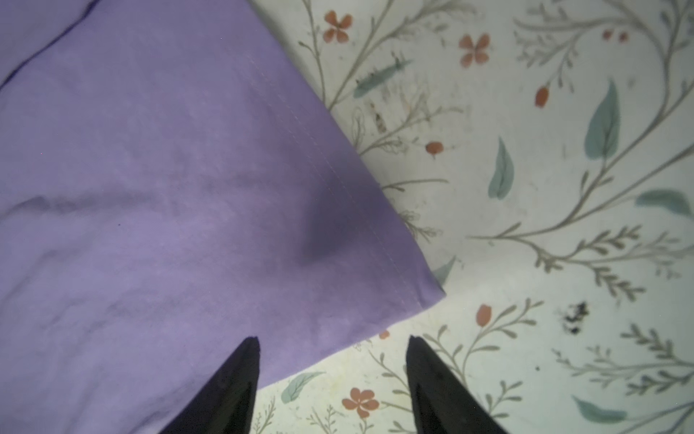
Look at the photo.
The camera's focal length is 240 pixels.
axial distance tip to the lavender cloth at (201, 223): 5.4 cm.
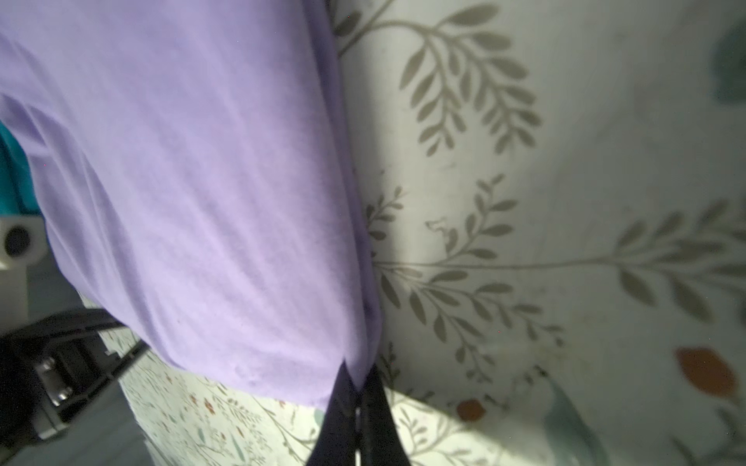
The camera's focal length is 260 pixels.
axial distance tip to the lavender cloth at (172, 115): 2.0 cm.
